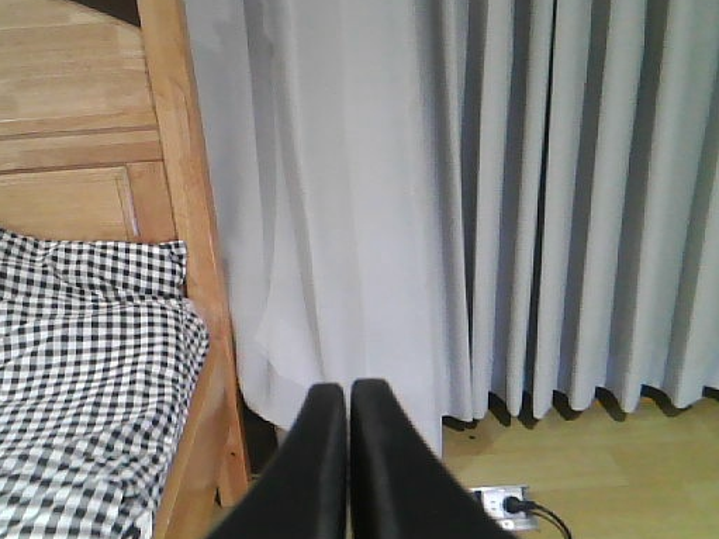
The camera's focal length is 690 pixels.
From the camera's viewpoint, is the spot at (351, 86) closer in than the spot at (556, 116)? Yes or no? Yes
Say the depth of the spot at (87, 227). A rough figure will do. 1176 millimetres
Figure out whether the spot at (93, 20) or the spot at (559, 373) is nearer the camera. The spot at (93, 20)
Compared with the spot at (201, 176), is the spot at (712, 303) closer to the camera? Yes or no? No
